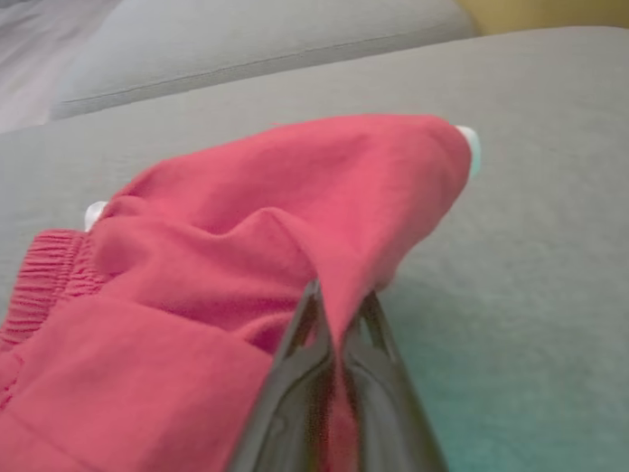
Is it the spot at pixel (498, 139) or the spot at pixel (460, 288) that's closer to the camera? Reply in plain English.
The spot at pixel (460, 288).
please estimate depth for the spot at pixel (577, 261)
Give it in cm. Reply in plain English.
It's about 17.0 centimetres away.
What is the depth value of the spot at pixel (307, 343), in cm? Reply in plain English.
Roughly 8.2 centimetres from the viewpoint.
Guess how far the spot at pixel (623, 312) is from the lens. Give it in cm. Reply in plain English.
The spot at pixel (623, 312) sits about 15.2 centimetres away.
